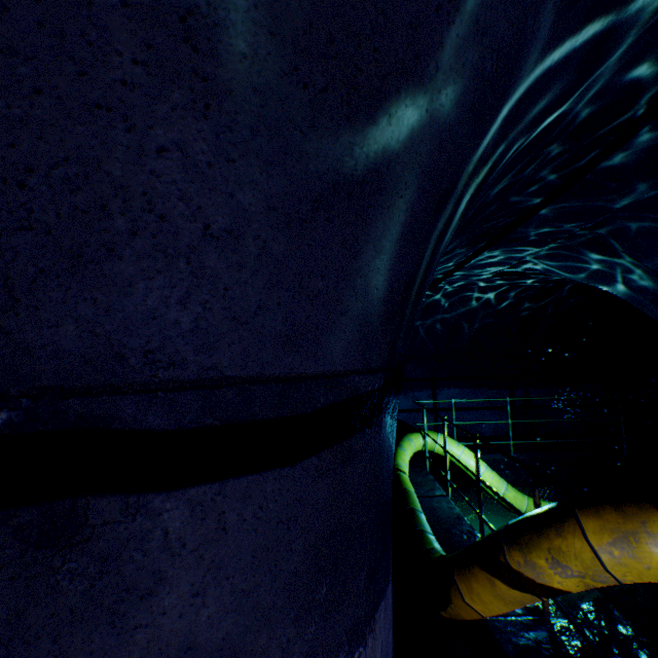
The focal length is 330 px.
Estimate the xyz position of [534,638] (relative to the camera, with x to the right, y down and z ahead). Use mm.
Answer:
(1633, 2468, 2619)

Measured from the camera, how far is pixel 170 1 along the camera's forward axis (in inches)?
19.1

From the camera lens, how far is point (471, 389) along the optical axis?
350 inches

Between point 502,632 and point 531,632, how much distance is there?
23 cm

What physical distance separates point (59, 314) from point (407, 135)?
0.85m

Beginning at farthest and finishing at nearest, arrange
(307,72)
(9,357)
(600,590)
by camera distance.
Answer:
(600,590)
(307,72)
(9,357)

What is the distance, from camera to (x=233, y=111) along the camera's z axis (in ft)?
1.91

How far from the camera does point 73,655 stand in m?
0.61

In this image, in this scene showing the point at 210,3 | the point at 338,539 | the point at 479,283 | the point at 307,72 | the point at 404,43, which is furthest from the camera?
the point at 479,283

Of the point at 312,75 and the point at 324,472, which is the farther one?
the point at 324,472

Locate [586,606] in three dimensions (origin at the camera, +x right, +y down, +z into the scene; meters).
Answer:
(3.03, 3.26, 3.87)

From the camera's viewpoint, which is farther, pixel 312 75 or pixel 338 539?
pixel 338 539

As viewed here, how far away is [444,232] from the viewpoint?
131 cm

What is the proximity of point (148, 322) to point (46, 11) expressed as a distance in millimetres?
453

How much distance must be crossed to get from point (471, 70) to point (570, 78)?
32.2 inches

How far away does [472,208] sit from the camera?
70.5 inches

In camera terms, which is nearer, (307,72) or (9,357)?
(9,357)

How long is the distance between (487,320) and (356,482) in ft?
27.8

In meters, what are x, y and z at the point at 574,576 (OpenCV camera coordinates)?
(1.37, 1.38, 1.83)

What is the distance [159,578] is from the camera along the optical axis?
2.20ft

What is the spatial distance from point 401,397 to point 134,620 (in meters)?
8.70

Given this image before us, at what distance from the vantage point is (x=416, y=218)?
3.34 feet

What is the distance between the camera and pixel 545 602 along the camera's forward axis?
9.27 feet
